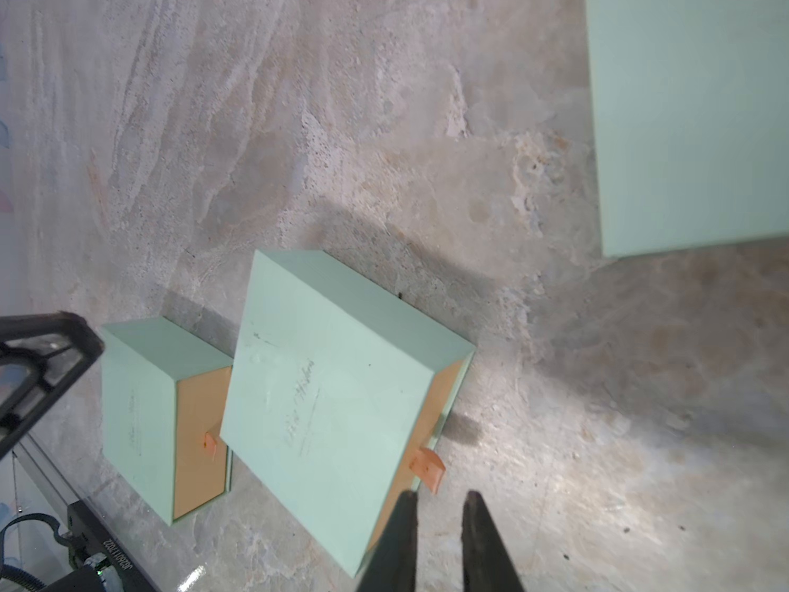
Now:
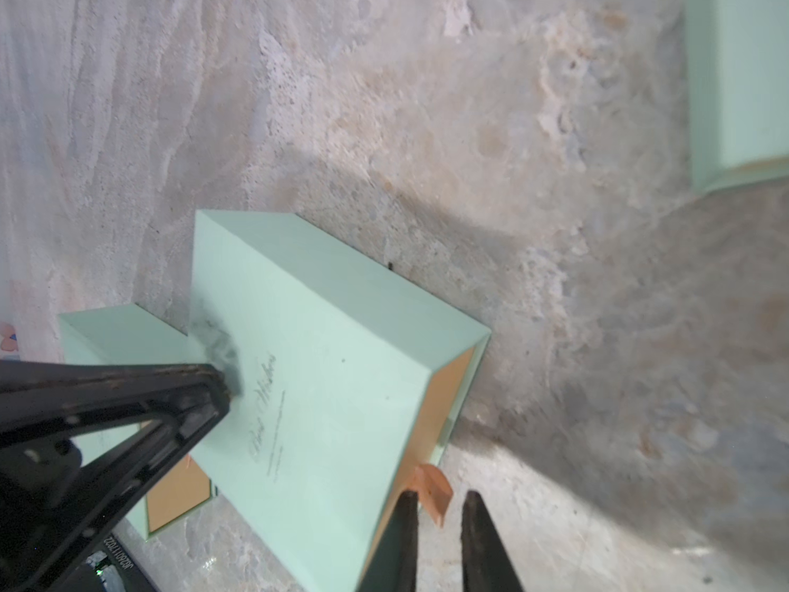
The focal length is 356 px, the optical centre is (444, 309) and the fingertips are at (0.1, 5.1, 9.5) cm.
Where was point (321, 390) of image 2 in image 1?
[350, 388]
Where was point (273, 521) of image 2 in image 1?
[301, 496]
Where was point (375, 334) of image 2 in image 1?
[393, 347]
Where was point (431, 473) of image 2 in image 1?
[429, 455]
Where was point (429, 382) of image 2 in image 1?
[432, 381]
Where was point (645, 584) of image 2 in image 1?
[585, 538]
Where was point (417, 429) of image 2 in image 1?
[421, 418]
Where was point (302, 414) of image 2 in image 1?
[333, 406]
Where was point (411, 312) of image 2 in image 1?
[417, 332]
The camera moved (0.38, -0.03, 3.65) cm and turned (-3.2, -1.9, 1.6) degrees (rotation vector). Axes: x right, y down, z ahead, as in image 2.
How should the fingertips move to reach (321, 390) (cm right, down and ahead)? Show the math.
In image 1: (350, 388)
Lens distortion: small
Corrected for the turn = (350, 388) rotated by (3.2, 1.9, -1.6) degrees = (365, 369)
Disparity in x = 365 - 321 = 44 px
Pixels from centre = 365 - 444 = -79 px
Depth = (focal length * move right - pixels from centre * move ahead) / disparity = (356 * 0.38 - (-79) * 3.65) / 44 = (135.28 - (-288.35)) / 44 = 423.63 / 44 = 9.6 cm
Right of the camera ≈ -3.3 cm
Down from the camera ≈ 2.0 cm
Offset = (right, down, depth) - fingertips = (-3.3, 2.0, 9.6) - (0.1, 5.1, 9.5) = (-3.4, -3.1, 0.1) cm
Between the fingers? no
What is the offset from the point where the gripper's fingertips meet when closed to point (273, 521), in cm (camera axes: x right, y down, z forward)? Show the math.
In image 1: (301, 496)
Lens distortion: small
Corrected for the turn = (301, 496) rotated by (3.2, 1.9, -1.6) degrees = (323, 473)
Disparity in x = 323 - 273 = 50 px
Pixels from centre = 323 - 444 = -121 px
Depth = (focal length * move right - pixels from centre * move ahead) / disparity = (356 * 0.38 - (-121) * 3.65) / 50 = (135.28 - (-441.65)) / 50 = 576.93 / 50 = 11.5 cm
Right of the camera ≈ -5.5 cm
Down from the camera ≈ 6.4 cm
Offset = (right, down, depth) - fingertips = (-5.5, 6.4, 11.5) - (0.1, 5.1, 9.5) = (-5.6, 1.3, 2.0) cm
Between the fingers? no
